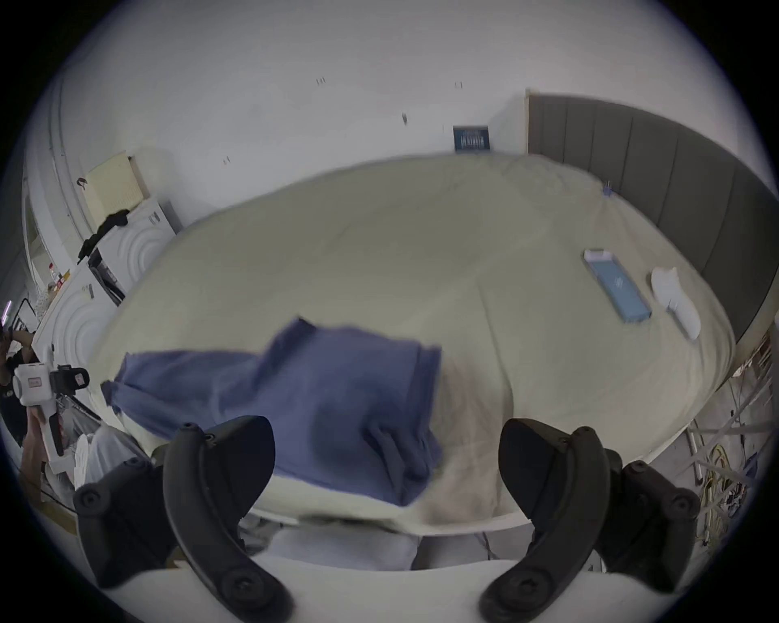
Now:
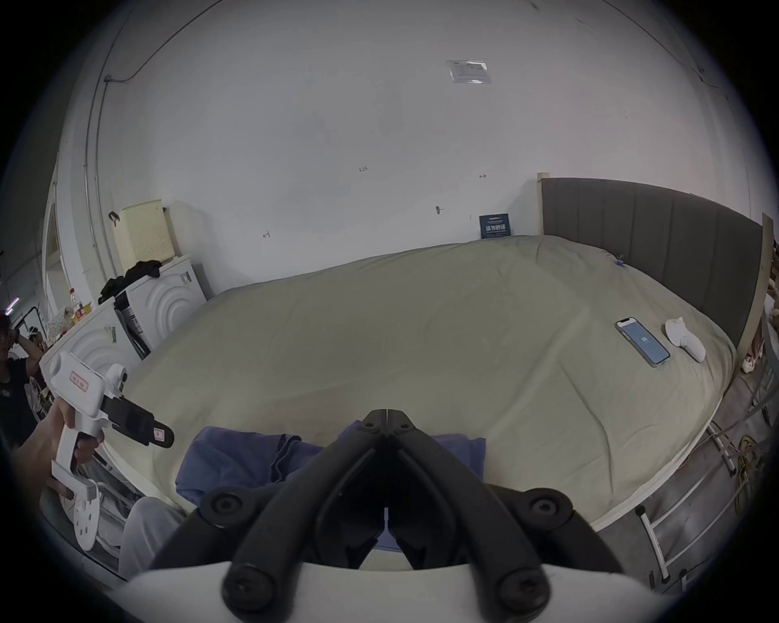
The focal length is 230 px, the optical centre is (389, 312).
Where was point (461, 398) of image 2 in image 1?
[335, 316]
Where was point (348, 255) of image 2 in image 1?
[308, 170]
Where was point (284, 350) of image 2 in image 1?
[212, 271]
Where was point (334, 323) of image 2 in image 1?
[260, 239]
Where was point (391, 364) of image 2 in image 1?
[286, 277]
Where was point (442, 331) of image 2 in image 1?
[352, 240]
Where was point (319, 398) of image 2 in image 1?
[220, 314]
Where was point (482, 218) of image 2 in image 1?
[457, 129]
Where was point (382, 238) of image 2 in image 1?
[343, 151]
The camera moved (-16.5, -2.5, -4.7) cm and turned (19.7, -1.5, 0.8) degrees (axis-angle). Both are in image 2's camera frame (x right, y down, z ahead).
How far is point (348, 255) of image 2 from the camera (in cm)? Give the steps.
Match in image 1: (308, 170)
Lens distortion: too large to triangulate
Depth by eye ≈ 123.3 cm
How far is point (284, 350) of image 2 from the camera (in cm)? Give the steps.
Match in image 1: (212, 271)
Lens distortion: too large to triangulate
Depth by eye ≈ 51.2 cm
